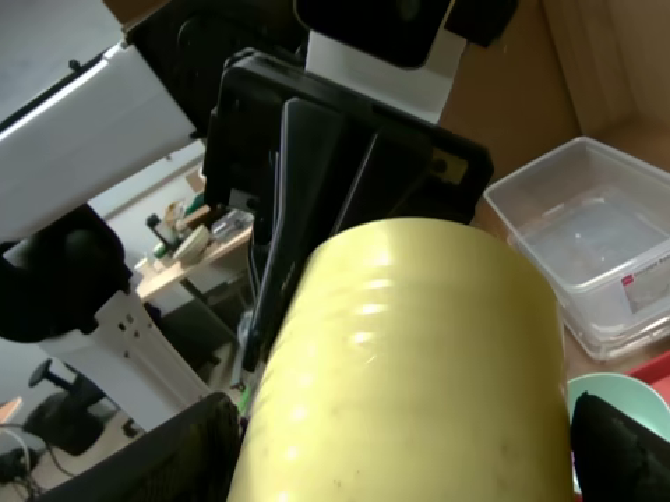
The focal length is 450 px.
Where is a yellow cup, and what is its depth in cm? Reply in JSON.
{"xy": [409, 410], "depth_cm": 7.5}
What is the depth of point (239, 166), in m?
0.169
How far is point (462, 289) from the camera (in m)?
0.092
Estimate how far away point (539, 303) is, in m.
0.102
